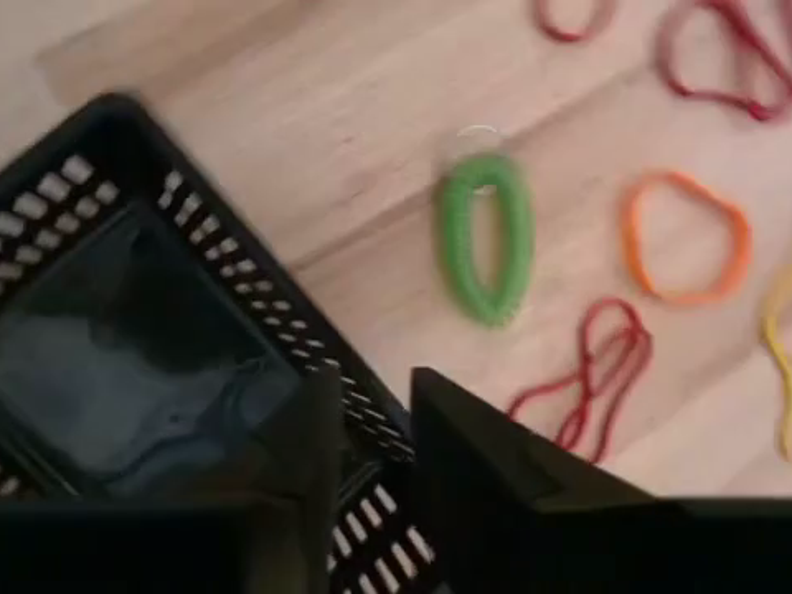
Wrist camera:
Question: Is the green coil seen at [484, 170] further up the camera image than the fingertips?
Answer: Yes.

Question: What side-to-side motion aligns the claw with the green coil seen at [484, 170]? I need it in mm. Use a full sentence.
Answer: The lateral shift required before the jaws line up with the green coil seen at [484, 170] is 46 millimetres right.

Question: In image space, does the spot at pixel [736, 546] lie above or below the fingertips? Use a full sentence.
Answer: In the image, the spot at pixel [736, 546] is below the fingertips.

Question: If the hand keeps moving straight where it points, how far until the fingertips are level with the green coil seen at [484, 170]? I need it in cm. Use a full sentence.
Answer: In the gripper's forward direction, the gap from the tips to the green coil seen at [484, 170] measures 10.1 centimetres.

